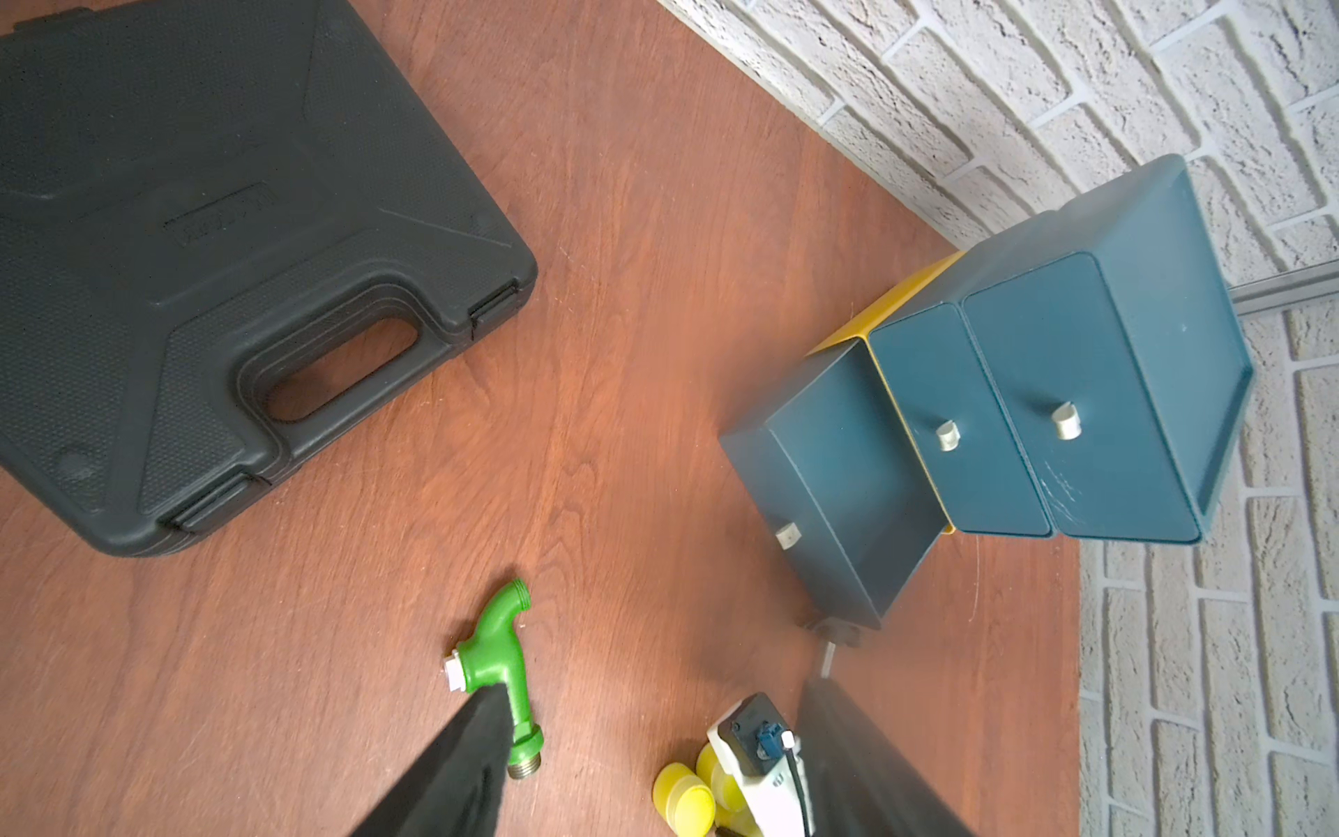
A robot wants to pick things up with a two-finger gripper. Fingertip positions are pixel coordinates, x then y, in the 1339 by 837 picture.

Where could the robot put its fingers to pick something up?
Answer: [[448, 702], [524, 560]]

